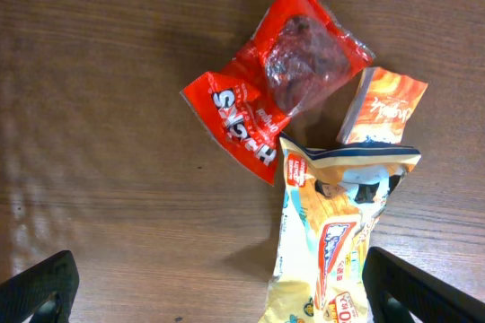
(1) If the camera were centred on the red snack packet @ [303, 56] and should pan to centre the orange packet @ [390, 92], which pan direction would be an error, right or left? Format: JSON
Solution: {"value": "left"}
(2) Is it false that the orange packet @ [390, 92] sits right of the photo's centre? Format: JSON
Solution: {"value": "no"}
